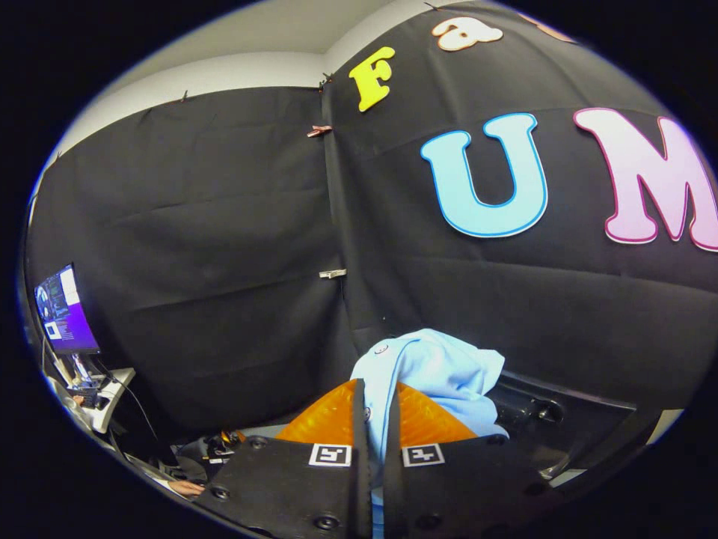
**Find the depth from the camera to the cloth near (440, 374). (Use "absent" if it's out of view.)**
~13.8 cm

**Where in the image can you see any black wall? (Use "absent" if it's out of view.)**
(209, 247)

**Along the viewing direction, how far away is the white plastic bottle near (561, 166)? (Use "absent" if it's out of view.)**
absent

